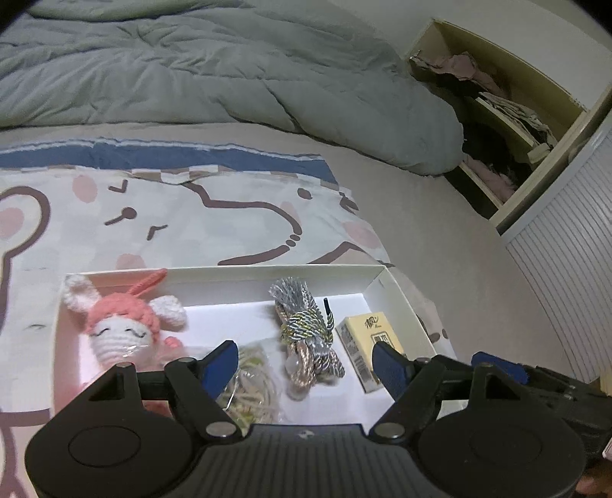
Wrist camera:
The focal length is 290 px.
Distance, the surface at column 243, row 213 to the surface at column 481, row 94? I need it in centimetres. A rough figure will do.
110 cm
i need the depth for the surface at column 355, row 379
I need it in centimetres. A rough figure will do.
26 cm
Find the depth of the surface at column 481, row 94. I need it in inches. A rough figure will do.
31 in
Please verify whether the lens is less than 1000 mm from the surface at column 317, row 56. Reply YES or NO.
YES
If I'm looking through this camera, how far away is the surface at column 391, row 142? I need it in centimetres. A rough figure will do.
70 cm
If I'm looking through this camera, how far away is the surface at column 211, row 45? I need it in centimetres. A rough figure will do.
41 cm
